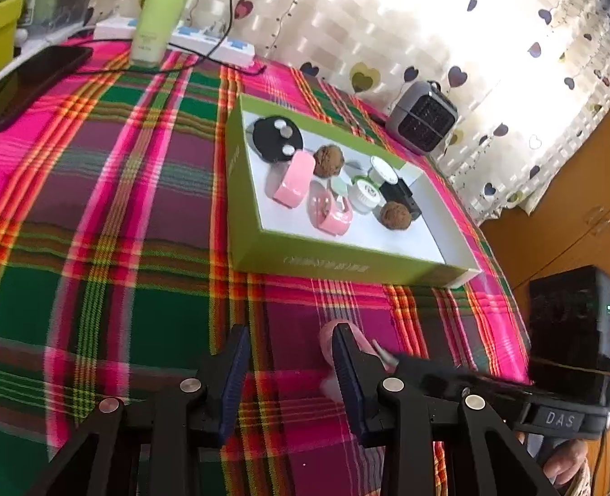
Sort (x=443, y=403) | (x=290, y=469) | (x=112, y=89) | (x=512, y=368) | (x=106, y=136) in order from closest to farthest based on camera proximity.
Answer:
(x=443, y=403), (x=290, y=469), (x=106, y=136), (x=112, y=89), (x=512, y=368)

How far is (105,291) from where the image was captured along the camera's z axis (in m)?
0.100

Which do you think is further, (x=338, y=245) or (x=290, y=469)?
(x=338, y=245)

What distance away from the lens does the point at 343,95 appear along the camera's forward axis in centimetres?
49.8

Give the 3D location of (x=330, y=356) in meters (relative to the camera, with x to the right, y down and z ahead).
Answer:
(0.014, 0.058, 0.141)

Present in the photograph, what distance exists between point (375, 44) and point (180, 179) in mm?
555

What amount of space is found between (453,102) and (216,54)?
23.42 inches

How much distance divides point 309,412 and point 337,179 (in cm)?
16.1

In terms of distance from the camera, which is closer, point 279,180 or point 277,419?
point 277,419

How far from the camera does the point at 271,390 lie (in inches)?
4.56

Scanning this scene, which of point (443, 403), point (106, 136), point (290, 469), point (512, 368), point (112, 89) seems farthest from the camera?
point (512, 368)

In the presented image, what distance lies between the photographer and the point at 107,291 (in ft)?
0.331

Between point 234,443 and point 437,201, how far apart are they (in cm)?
30.6

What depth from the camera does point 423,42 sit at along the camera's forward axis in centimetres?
45.9

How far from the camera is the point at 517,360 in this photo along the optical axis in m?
0.272

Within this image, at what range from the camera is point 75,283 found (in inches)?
3.68

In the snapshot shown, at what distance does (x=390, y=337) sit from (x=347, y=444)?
0.079 m

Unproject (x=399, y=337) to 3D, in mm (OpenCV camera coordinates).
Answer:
(66, 61, 179)

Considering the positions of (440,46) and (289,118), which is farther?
(440,46)

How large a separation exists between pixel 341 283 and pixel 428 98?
16.17 inches

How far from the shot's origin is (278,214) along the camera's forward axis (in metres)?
0.184

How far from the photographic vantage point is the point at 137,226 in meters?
0.127

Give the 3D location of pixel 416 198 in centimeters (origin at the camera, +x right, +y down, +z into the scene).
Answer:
(13.8, -6.1, 32.3)
